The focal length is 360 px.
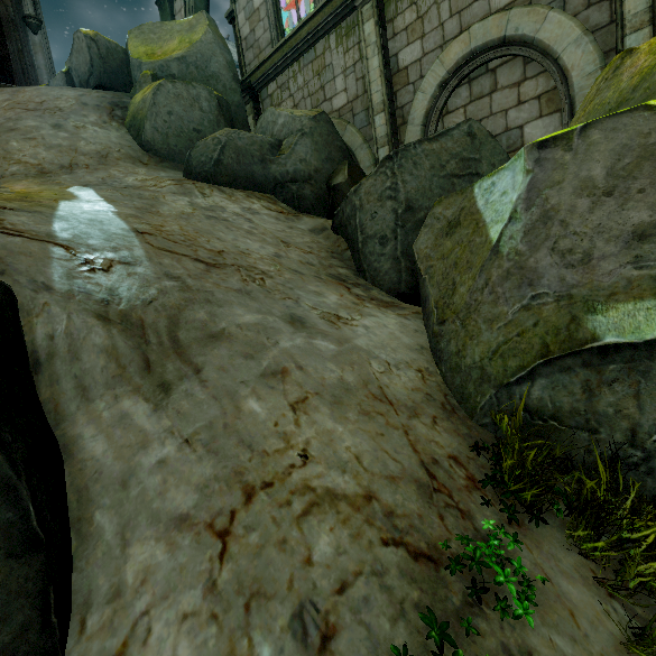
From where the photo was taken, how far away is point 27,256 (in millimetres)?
3019

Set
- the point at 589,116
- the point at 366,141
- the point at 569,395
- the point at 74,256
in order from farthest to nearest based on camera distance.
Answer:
the point at 366,141 → the point at 589,116 → the point at 74,256 → the point at 569,395

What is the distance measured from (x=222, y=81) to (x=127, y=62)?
3564 mm

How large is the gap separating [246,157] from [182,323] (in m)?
6.17

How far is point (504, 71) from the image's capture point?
7.32 metres

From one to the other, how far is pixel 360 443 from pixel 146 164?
28.6ft

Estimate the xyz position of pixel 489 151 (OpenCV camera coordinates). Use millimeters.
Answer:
(2583, -2807, 5725)

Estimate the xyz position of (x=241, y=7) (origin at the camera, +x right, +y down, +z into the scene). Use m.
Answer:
(-2.98, -11.11, 12.58)

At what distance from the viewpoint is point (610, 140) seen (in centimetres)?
281

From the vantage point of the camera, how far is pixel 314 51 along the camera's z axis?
10.4 metres

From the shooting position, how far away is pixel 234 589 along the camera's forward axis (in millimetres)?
1777

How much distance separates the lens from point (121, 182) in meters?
6.88

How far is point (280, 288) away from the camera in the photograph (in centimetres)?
409

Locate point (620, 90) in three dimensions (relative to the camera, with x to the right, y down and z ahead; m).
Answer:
(3.29, -2.67, 4.01)

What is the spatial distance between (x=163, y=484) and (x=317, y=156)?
8821 mm

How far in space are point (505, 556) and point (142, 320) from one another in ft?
10.1

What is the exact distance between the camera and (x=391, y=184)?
5.52 meters

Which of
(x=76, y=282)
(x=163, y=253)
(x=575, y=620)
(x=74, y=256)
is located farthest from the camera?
(x=163, y=253)

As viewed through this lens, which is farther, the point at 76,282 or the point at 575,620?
the point at 76,282

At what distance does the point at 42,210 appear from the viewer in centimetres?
412

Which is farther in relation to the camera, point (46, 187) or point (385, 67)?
point (385, 67)

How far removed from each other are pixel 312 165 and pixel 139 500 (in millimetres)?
8496

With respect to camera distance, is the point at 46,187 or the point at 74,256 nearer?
the point at 74,256
